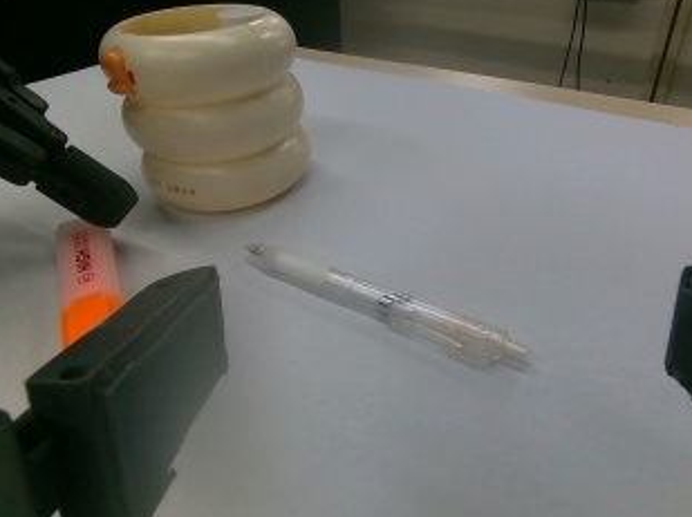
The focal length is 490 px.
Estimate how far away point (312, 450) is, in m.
0.163
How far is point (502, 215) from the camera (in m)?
0.273
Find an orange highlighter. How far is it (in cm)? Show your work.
Position in the image: (88, 285)
Edges: (58, 283), (118, 279)
Apparent size = √((118 − 58)² + (283 − 279)²) = 60 px
Real size ≈ 2.7 cm
Depth = focal length × real size / apparent size = 490 × 2.7 / 60 = 22.1 cm
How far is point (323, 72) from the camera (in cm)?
49.1
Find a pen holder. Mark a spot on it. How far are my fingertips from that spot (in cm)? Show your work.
Where the fingertips would meet: at (438, 280), depth ≈ 11.2 cm
Pen holder: at (198, 59), depth ≈ 23.0 cm
Ahead = object depth − fingertip depth = 23.0 − 11.2 = 11.8 cm
Right of the fingertips ≈ -10.5 cm
Down from the fingertips ≈ -9.8 cm
Total distance = √(ahead² + right² + down²) = √(11.8² + (-10.5)² + (-9.8)²) = 18.6 cm
